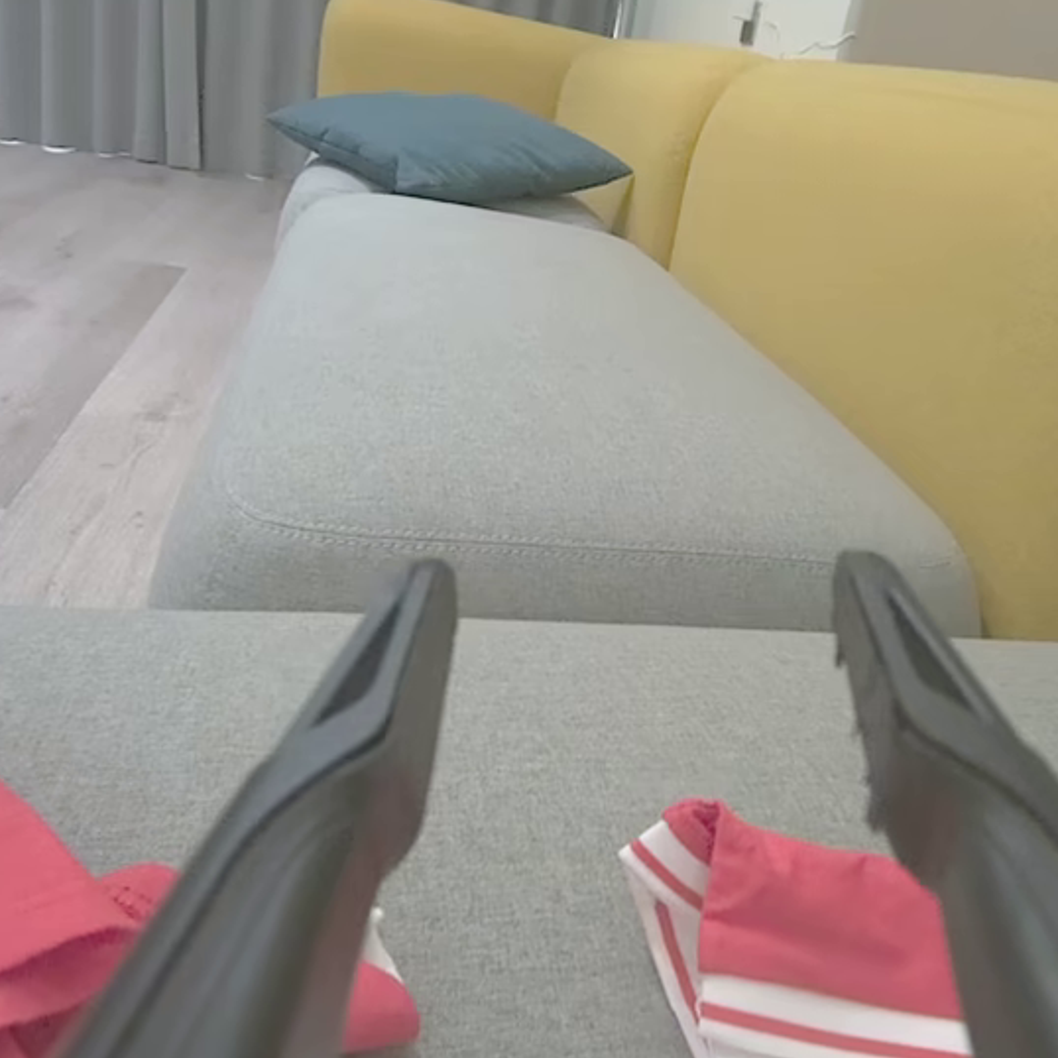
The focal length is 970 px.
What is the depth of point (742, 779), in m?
0.35
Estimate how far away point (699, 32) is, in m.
2.59
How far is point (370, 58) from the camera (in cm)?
258.0
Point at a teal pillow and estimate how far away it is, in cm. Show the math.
Position in the image: (441, 148)
Edges: (297, 143), (611, 154)
Apparent size = sqrt((611 - 297)^2 + (154 - 143)^2) = 314 px
Real size: about 55.6 cm
Depth = focal length * real size / apparent size = 970 * 55.6 / 314 = 171.8 cm
